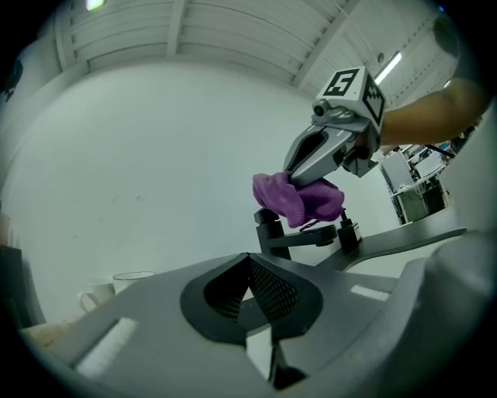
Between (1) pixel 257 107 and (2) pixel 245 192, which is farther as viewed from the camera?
(1) pixel 257 107

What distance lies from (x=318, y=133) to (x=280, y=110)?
701 mm

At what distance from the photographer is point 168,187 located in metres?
0.24

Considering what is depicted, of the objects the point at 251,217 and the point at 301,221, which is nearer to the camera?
the point at 301,221

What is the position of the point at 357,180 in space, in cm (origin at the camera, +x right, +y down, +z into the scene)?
(80.9, -12.3, 68.2)

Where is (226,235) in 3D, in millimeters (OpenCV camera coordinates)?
(-48, 86, 251)

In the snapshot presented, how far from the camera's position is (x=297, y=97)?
102.2cm

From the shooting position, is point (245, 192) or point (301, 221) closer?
point (301, 221)

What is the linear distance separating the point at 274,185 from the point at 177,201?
21.5 cm

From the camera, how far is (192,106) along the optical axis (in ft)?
1.26

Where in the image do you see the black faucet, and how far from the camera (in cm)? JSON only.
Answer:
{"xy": [298, 235], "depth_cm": 15.0}

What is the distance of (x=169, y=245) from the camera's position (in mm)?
201

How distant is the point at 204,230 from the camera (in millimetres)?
239

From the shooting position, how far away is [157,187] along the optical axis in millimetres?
233

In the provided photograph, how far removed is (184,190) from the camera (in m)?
0.26

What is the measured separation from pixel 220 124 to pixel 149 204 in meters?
0.35

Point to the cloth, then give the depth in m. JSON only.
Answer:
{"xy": [298, 199], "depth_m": 0.135}

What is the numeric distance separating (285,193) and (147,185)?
0.30 metres

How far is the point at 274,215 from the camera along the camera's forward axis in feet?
0.72
